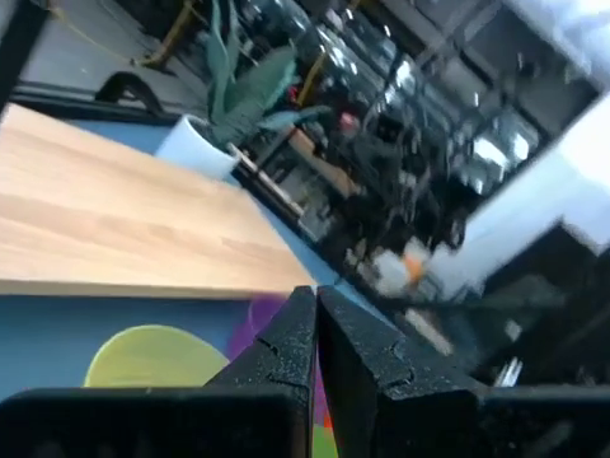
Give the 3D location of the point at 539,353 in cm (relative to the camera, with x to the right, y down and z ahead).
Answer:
(41.5, 22.0, 75.3)

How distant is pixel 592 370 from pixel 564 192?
11.555 feet

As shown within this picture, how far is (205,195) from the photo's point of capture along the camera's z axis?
0.476 meters

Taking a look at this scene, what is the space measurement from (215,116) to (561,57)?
4177 millimetres

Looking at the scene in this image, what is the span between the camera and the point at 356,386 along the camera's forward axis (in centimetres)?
7.0

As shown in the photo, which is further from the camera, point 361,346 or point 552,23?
point 552,23

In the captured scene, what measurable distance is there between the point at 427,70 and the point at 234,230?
4042 millimetres

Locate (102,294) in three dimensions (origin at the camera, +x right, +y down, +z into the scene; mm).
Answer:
(-131, 42, 255)

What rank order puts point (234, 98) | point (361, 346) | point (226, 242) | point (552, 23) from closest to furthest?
point (361, 346), point (226, 242), point (234, 98), point (552, 23)

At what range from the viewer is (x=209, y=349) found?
0.280 m

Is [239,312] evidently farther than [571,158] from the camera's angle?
No

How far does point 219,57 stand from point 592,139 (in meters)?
4.117

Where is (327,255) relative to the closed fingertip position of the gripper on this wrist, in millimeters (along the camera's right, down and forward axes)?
(37, 29, 669)

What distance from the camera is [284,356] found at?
0.067 meters

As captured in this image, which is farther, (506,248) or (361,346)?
(506,248)

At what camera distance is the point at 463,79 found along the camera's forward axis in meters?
3.934

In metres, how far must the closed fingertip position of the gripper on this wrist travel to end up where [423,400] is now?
0.063

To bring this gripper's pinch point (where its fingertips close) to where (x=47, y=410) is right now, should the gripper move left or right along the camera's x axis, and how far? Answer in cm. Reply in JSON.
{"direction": "left", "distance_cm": 2.4}

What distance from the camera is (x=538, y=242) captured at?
3.804m

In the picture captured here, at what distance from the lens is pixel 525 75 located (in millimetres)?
3803

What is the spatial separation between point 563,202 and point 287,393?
436.7cm

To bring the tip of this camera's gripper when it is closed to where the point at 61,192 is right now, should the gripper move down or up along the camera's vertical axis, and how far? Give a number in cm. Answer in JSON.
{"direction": "up", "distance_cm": 4.7}

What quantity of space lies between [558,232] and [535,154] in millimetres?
717

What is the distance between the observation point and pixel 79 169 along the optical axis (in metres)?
0.326

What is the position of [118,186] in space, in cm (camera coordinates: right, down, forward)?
(-16.4, -3.7, 35.0)

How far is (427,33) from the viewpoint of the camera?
3971mm

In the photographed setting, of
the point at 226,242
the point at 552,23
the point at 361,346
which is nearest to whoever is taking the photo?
the point at 361,346
